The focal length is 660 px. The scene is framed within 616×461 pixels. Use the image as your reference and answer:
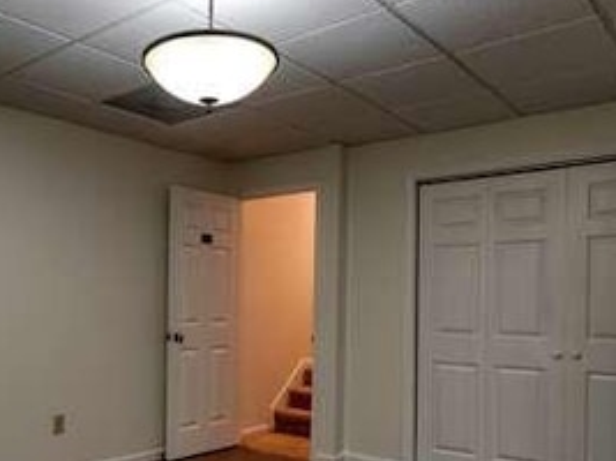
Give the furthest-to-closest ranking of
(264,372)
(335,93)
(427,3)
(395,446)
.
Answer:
(264,372)
(395,446)
(335,93)
(427,3)

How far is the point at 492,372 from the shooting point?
4.44 meters

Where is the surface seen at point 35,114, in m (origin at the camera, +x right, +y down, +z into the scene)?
(-1.68, -0.72, 3.97)

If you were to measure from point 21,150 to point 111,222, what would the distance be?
80cm

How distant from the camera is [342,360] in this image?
4.80 m

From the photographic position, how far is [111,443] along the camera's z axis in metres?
4.23

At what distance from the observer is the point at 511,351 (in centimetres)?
439

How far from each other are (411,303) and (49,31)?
9.60 feet

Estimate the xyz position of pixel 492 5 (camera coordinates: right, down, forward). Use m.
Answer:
(0.69, -0.86, 2.87)

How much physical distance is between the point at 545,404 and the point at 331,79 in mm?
2358

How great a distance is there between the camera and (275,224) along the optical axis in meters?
6.22

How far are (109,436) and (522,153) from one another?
10.5ft

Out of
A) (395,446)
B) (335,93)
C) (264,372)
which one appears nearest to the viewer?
(335,93)

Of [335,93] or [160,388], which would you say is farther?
[160,388]

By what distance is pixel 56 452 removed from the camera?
387cm

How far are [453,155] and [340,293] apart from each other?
3.89 feet

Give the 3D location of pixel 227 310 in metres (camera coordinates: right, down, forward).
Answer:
(-0.65, 0.63, 5.15)

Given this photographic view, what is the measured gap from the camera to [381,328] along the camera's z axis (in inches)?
188

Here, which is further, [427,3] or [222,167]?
[222,167]

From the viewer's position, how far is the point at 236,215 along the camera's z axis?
17.5ft

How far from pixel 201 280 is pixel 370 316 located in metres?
1.26

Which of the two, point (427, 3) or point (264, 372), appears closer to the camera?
point (427, 3)

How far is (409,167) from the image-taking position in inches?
188
